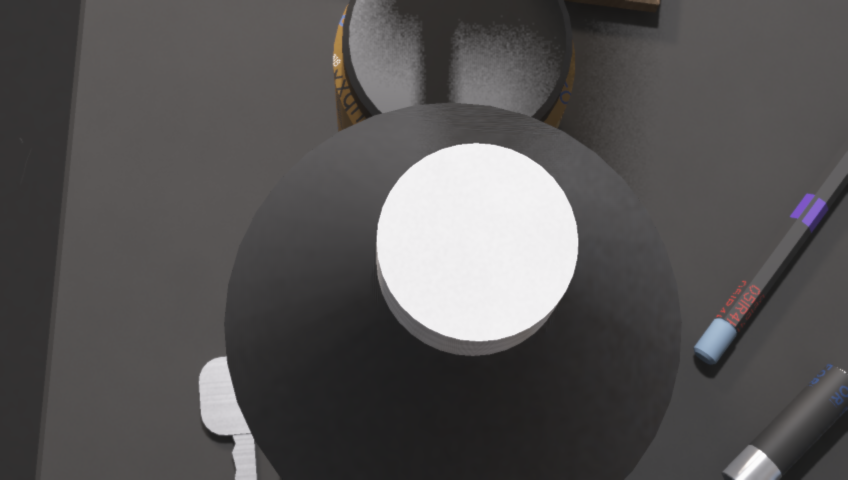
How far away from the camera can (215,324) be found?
57.4 centimetres

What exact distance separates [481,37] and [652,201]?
0.399 ft

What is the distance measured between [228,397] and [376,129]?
0.244m

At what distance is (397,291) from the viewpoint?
26.2cm

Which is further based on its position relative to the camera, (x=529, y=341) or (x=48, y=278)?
(x=48, y=278)

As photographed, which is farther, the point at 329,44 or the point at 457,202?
the point at 329,44

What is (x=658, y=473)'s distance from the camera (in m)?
0.569

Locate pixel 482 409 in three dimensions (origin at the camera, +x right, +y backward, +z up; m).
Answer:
(0.010, -0.295, -0.028)

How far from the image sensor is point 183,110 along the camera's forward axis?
1.930 feet

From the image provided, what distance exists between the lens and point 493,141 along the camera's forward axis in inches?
12.63

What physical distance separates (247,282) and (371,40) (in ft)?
0.554

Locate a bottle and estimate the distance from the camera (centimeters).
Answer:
(452,306), 26.2 centimeters

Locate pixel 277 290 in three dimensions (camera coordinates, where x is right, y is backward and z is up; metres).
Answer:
(-0.026, -0.320, -0.009)

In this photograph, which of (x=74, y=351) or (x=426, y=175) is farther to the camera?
(x=74, y=351)

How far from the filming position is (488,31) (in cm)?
49.0

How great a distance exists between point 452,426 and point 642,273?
51 mm

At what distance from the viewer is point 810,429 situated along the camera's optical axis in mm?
559

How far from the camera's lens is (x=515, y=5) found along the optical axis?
0.492 metres
